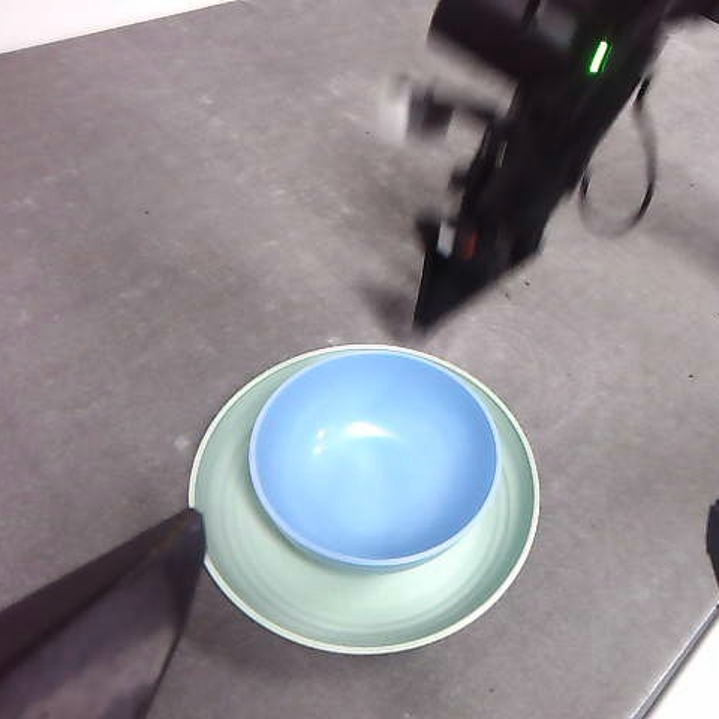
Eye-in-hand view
Q1. What side-to-side motion aligns the claw with the green plate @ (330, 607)? Roughly is fine.
A1. Left by 7 cm.

Q2. Along the gripper frame's vertical axis, how far is the green plate from where the gripper points? Roughly is fine.
A2. Down by 18 cm.

Q3. what depth is the green plate at
Roughly is fine.
A3. 37 cm.

Q4. What is the distance that the fingertips are from the blue bowl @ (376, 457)? Roughly is fine.
A4. 32 cm.

